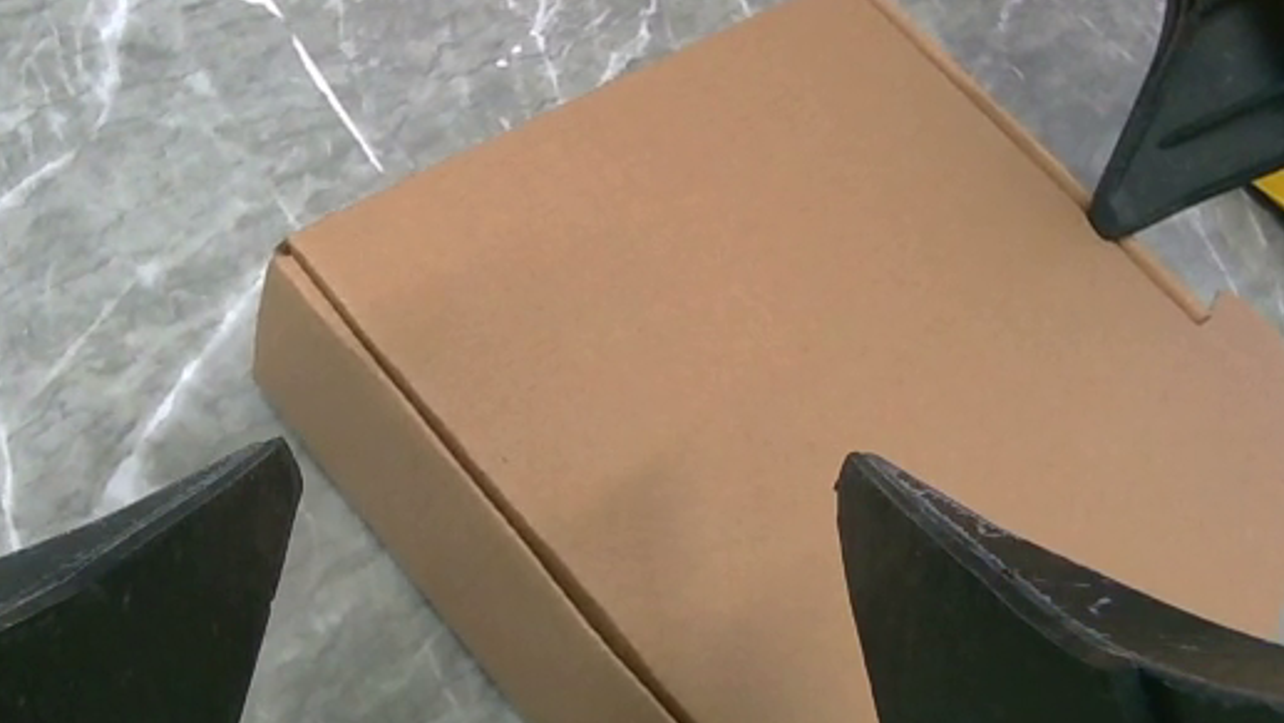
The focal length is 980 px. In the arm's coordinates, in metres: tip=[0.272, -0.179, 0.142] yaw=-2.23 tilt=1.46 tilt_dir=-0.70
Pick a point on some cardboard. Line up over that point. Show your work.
Cardboard: at (589, 361)
Going straight down, the gripper lands at: (411, 676)
Gap right in the picture ≈ 0.023 m
Gap up in the picture ≈ 0.061 m
Picture right, in the arm's axes = (cos(yaw), sin(yaw)) = (cos(-2.23), sin(-2.23)) = (-0.612, -0.790)
Picture up, in the arm's axes = (-sin(yaw), cos(yaw)) = (0.790, -0.612)
Move = gap right * picture right + gap up * picture up = 0.023 * (-0.612, -0.790) + 0.061 * (0.790, -0.612) = (0.034, -0.056) m
New position = tip + move = (0.272, -0.179) + (0.034, -0.056) = (0.306, -0.235) m
Distance to move = sqrt(0.034^2 + (-0.056)^2) = 0.066 m
Lined up before the move (within 0.02 m)? 0.066 >= 0.02, so no
